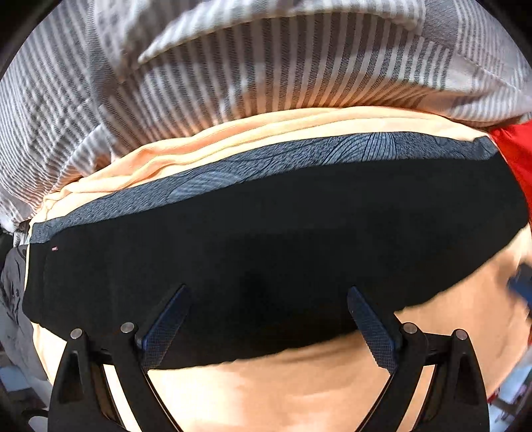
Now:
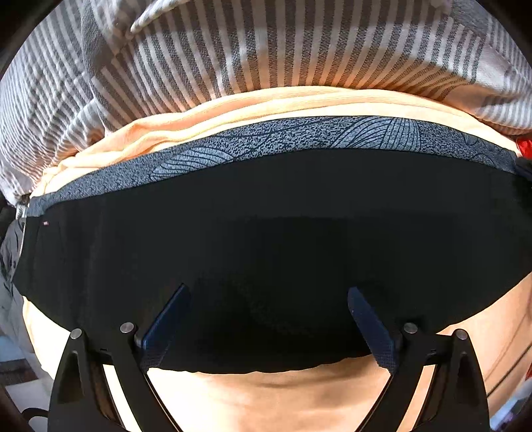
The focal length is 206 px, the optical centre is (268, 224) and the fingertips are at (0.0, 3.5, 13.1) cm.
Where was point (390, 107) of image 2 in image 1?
[369, 122]
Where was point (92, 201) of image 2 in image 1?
[105, 225]
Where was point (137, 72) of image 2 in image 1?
[143, 100]
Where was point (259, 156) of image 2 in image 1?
[266, 176]
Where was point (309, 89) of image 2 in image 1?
[300, 111]
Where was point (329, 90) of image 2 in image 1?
[316, 111]
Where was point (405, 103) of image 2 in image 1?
[382, 116]
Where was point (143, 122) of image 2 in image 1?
[150, 147]
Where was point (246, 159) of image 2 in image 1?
[255, 179]
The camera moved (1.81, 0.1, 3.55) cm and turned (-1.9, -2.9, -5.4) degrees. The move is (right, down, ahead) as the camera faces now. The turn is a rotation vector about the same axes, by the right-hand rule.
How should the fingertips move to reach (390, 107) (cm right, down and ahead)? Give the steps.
In image 1: (369, 122)
Lens distortion: too large to triangulate
Estimated depth ≈ 15.3 cm
Right of the camera ≈ 12.2 cm
Down from the camera ≈ -11.7 cm
From the fingertips = (right, down, depth) - fingertips = (12.2, -11.7, 15.3) - (0.0, 3.5, 13.1) = (12.2, -15.2, 2.2) cm
Would closing now pinch that exact spot? no
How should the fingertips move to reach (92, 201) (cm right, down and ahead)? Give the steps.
In image 1: (105, 225)
Lens distortion: too large to triangulate
Estimated depth ≈ 20.4 cm
Right of the camera ≈ -24.2 cm
Down from the camera ≈ -3.2 cm
From the fingertips = (right, down, depth) - fingertips = (-24.2, -3.2, 20.4) - (0.0, 3.5, 13.1) = (-24.2, -6.7, 7.3) cm
Would closing now pinch that exact spot? no
